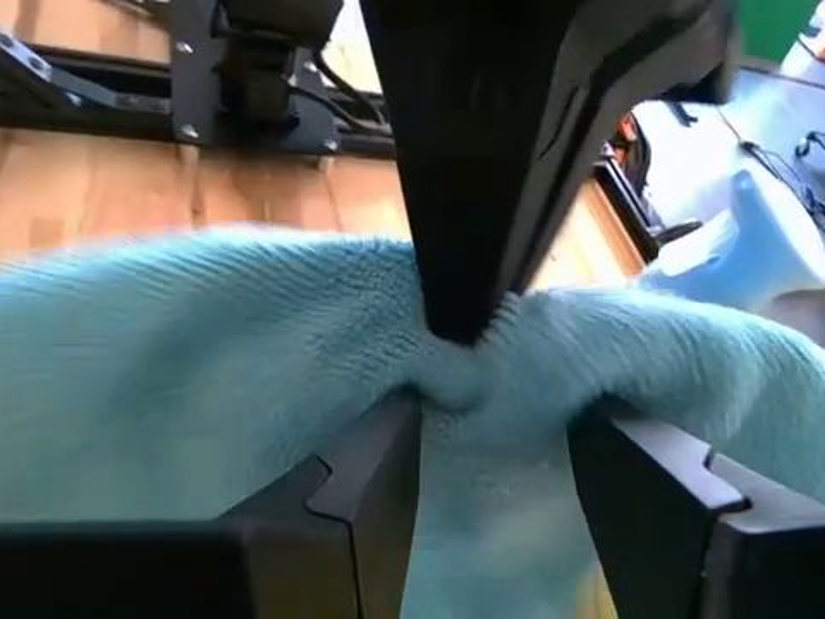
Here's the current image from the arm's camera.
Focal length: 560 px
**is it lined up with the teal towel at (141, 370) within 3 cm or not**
No

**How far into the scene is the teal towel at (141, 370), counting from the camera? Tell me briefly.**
It's 11.0 cm away.

